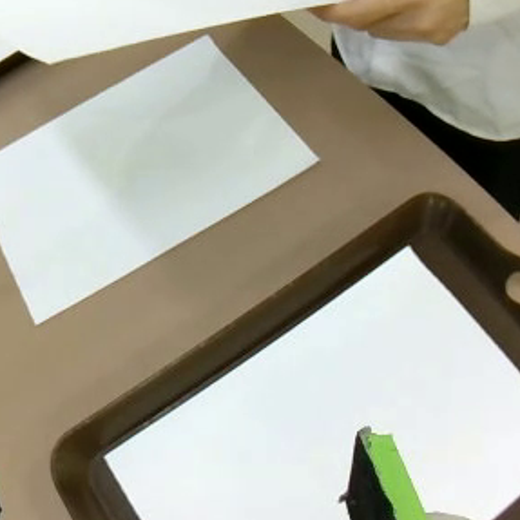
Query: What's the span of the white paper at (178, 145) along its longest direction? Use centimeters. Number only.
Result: 29
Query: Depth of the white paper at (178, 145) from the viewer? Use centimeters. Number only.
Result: 63
